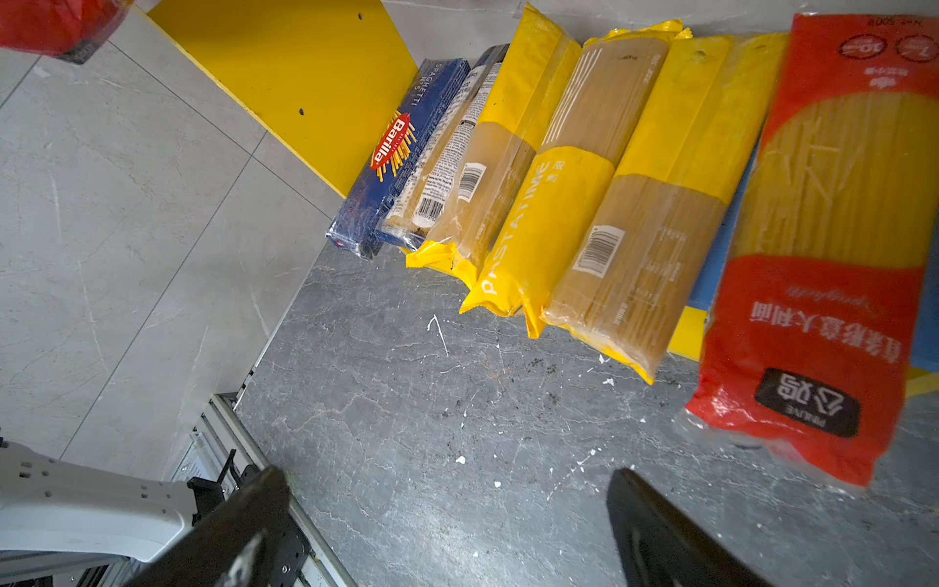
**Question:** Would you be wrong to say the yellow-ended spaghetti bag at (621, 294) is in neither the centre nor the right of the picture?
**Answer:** Yes

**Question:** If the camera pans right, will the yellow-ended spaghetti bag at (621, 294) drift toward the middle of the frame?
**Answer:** Yes

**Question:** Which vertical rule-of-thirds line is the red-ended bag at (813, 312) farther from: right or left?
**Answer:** Left

